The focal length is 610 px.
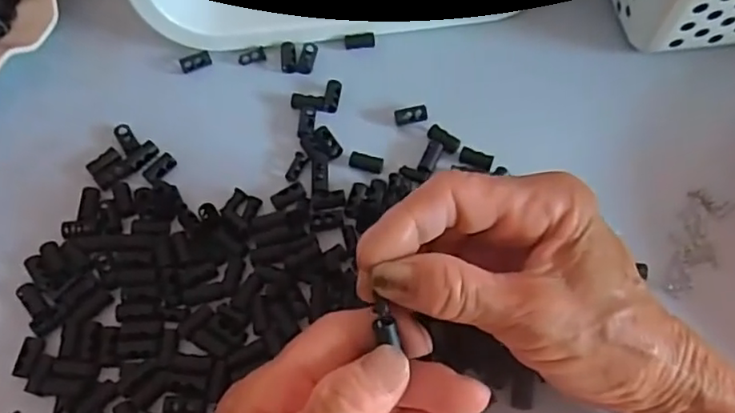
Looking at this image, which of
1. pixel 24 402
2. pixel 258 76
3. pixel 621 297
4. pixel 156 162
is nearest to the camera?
pixel 621 297

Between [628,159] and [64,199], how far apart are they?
0.983 feet

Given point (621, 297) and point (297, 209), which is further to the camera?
point (297, 209)

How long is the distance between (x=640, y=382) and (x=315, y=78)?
0.239 meters

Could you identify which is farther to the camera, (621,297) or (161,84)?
(161,84)

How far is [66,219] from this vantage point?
0.306 metres

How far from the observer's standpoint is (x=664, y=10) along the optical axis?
324 millimetres

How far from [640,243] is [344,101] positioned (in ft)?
0.577

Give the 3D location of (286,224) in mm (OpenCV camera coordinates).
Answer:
(-41, 9, 309)

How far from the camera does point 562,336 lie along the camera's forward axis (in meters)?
0.198

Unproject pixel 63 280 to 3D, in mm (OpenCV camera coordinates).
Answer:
(-147, 36, 293)

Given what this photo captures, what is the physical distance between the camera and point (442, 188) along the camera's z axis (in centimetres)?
21.6

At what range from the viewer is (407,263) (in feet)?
0.683

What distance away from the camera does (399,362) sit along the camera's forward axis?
211 millimetres

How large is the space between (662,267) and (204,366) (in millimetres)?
224

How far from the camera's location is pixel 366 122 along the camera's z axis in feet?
1.124

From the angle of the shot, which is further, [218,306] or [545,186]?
[218,306]

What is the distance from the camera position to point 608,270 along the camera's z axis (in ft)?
0.692

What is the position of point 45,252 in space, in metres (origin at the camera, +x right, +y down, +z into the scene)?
(-0.160, 0.023, 0.300)

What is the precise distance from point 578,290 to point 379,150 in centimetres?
15.5

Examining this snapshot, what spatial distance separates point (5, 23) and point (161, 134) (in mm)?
122

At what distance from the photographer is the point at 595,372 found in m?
0.203

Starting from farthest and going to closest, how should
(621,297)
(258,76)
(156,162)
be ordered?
1. (258,76)
2. (156,162)
3. (621,297)
